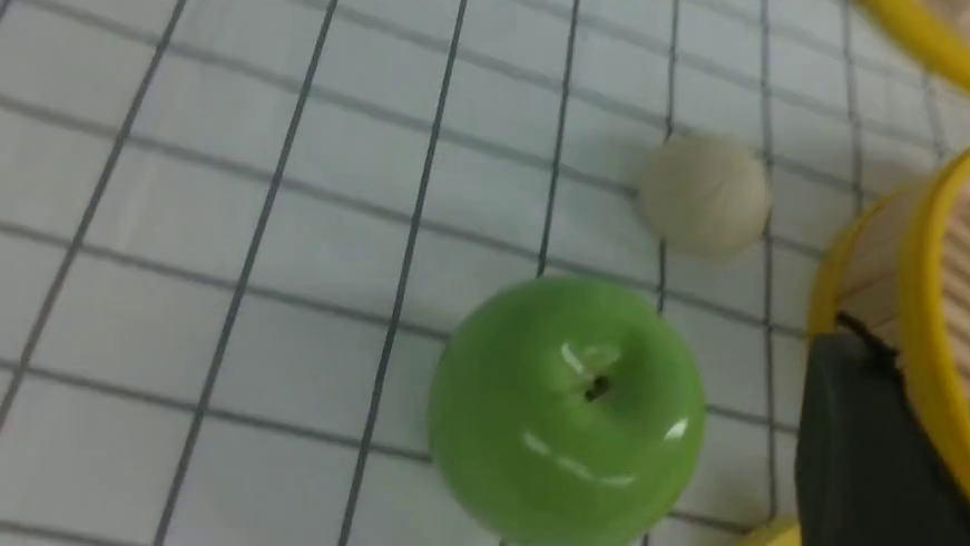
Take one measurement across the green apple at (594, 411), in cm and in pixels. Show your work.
Actual span ≈ 7.8 cm
Opposite edges: (428, 411), (704, 411)
Span in the image = 704 − 428 = 276 px
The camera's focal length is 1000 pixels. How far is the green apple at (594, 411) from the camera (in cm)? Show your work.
Distance from the camera = focal length × actual span / span in the image = 1000 × 7.8 / 276 = 28.3 cm
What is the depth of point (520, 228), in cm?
36.3
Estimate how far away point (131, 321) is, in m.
0.292
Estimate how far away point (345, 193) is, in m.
0.341
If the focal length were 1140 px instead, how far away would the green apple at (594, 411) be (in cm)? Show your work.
Distance from the camera = focal length × actual span / span in the image = 1140 × 7.8 / 276 = 32.2 cm
